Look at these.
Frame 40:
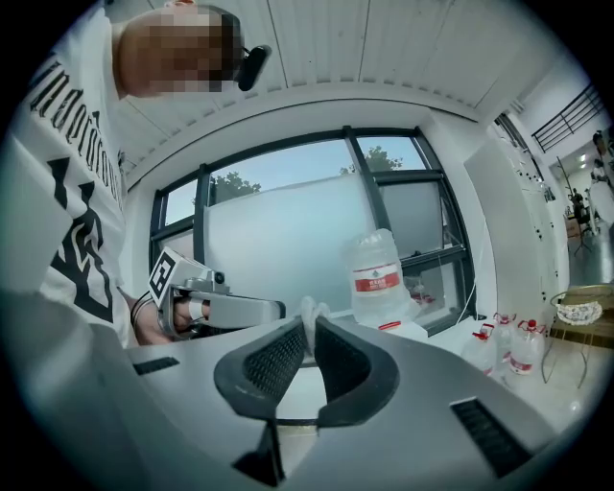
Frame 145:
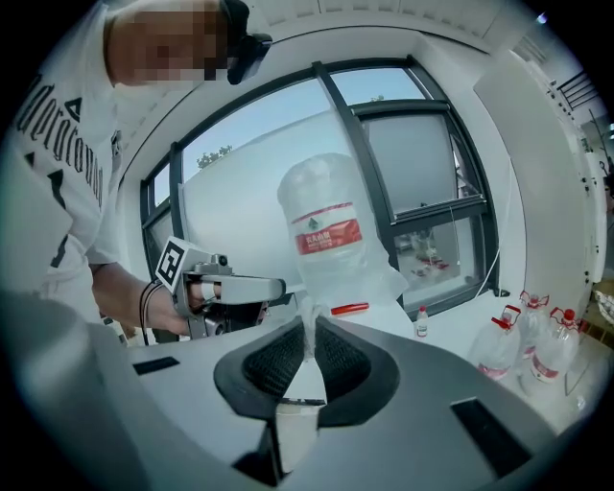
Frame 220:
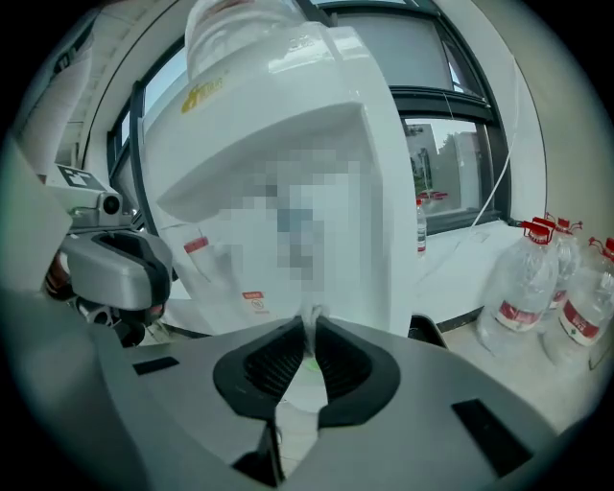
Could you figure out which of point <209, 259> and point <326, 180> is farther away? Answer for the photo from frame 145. Point <326, 180>.
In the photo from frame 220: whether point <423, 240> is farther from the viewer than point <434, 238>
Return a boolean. False
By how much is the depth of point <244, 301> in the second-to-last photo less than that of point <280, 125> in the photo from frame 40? 103.6 cm.
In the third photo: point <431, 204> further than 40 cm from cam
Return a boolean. True
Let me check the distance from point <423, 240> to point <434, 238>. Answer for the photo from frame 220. About 24.8 cm.
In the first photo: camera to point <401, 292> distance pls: About 55.9 cm.
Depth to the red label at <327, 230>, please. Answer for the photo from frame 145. About 34.7 cm.
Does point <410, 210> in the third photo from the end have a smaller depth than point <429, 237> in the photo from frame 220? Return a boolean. False
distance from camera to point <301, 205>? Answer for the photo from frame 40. About 127.3 cm.
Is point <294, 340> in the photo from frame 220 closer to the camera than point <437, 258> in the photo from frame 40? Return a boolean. True
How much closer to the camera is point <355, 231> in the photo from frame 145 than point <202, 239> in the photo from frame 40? 92.1 cm.
